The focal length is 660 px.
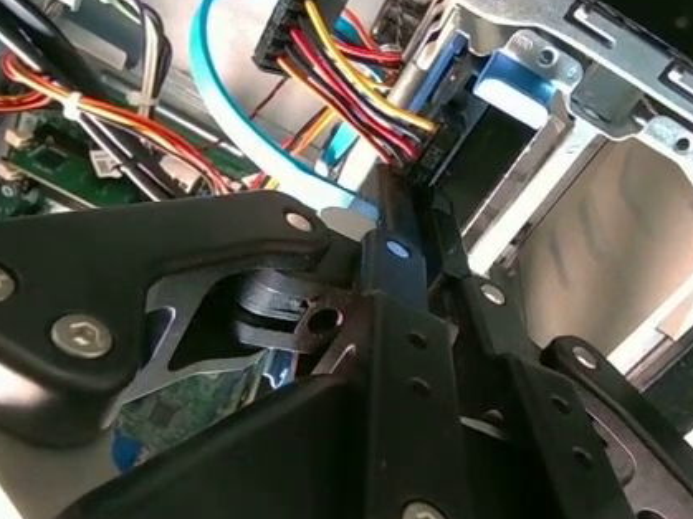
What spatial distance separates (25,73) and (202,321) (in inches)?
6.13

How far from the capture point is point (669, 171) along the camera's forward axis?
0.717ft

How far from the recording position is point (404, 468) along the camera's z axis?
0.233ft

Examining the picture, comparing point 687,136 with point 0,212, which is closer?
point 687,136

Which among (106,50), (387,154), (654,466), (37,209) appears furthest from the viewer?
(37,209)

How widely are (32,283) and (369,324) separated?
0.149ft

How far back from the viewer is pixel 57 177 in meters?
0.301

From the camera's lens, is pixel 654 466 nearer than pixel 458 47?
Yes

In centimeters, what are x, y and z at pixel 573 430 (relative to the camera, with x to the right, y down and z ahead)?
(3.2, 2.4, 9.1)

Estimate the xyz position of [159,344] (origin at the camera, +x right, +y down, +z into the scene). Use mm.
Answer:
(-28, 13, 97)

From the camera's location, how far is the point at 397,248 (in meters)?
0.129

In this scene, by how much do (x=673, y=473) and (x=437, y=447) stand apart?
0.047 m

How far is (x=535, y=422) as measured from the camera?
0.090 m

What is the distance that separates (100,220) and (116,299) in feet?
0.053

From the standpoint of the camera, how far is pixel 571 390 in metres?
0.102

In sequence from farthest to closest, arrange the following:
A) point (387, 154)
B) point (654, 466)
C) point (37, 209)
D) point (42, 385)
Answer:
point (37, 209) > point (387, 154) > point (654, 466) > point (42, 385)

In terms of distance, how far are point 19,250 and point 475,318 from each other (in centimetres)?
7.5

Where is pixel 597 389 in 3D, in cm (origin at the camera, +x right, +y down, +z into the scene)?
(4.4, 2.3, 11.3)

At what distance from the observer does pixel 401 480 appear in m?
0.069

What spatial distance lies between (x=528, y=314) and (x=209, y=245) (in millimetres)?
207

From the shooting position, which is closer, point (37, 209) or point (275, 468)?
point (275, 468)

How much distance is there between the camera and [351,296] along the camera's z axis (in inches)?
4.62

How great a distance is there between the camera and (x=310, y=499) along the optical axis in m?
0.072
